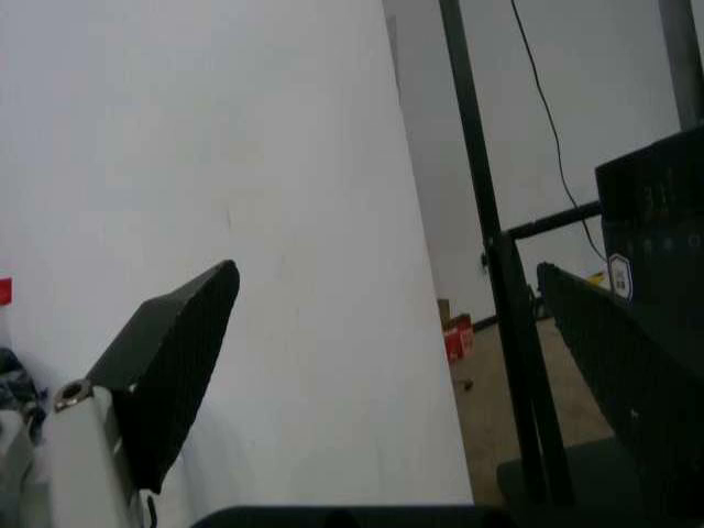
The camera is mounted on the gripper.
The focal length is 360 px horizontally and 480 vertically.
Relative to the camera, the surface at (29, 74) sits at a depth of 38.5 cm.
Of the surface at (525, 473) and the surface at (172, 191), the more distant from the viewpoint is the surface at (525, 473).
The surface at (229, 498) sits 41.5 cm from the camera.
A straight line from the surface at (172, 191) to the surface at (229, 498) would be 27.6 cm long.
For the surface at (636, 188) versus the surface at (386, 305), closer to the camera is the surface at (636, 188).
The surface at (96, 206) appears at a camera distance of 39.4 cm.
